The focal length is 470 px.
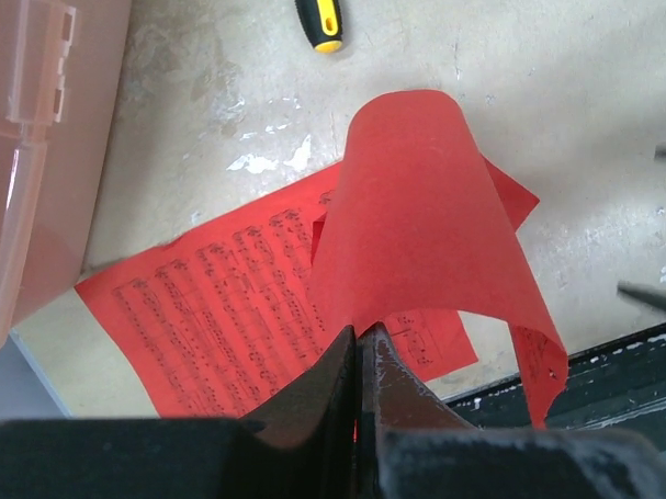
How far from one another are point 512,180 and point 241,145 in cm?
22.2

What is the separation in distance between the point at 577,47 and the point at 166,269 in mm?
384

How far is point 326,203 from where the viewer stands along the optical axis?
396 mm

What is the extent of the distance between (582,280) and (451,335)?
0.121 m

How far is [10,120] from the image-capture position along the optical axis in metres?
0.284

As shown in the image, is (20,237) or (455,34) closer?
(20,237)

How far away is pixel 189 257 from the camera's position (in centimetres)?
43.1

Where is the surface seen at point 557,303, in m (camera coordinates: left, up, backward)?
(-0.193, -0.046, -0.384)

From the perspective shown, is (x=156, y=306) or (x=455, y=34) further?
(x=156, y=306)

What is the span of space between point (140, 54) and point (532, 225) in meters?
0.343

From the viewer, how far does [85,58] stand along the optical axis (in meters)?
0.327

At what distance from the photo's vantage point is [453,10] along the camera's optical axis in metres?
0.341

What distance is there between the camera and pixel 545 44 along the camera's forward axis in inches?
13.18

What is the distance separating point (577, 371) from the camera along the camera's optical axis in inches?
15.50

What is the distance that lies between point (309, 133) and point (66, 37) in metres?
0.167

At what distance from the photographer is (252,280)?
42.6 cm

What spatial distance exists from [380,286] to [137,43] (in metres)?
0.342

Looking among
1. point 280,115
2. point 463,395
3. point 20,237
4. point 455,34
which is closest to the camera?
point 20,237

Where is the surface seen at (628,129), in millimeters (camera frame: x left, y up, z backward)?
(-228, 93, -339)

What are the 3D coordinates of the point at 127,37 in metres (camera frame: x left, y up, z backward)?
(0.160, 0.166, -0.389)

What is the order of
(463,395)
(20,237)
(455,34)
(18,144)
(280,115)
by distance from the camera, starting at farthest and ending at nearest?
(463,395), (280,115), (455,34), (20,237), (18,144)

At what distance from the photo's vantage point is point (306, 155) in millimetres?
389

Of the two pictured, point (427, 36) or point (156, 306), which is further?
point (156, 306)
